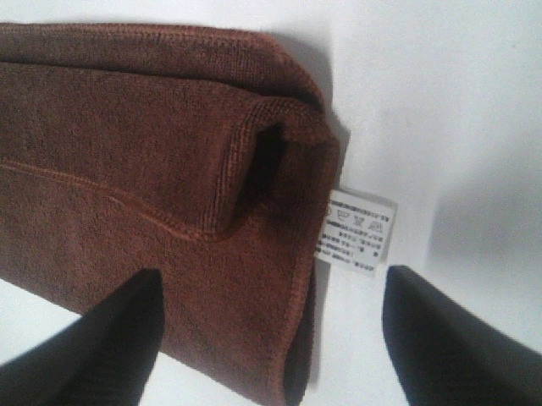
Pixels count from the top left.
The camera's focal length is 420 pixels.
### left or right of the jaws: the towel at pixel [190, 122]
left

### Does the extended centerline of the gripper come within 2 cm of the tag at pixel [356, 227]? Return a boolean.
false

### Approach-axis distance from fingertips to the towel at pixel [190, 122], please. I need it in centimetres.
around 4.8 cm

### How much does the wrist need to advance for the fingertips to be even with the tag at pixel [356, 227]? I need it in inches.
around 1.2 in

